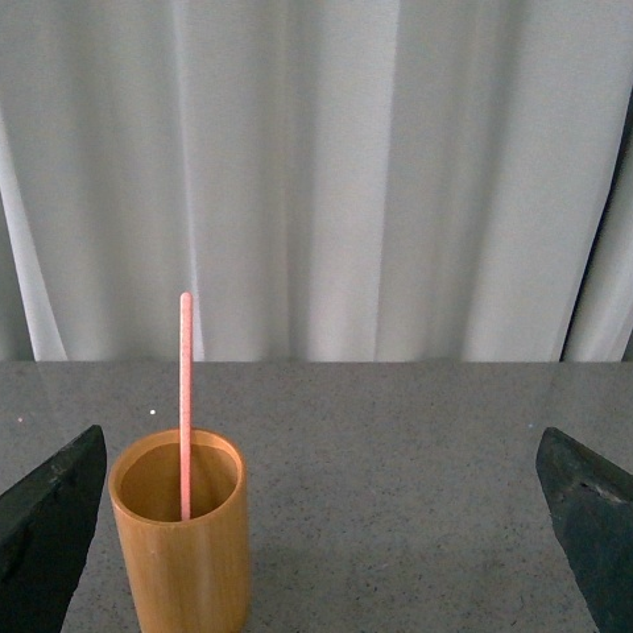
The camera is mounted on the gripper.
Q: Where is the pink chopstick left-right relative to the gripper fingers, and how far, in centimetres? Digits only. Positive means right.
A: -6
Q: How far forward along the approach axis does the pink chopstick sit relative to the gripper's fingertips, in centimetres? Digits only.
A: 23
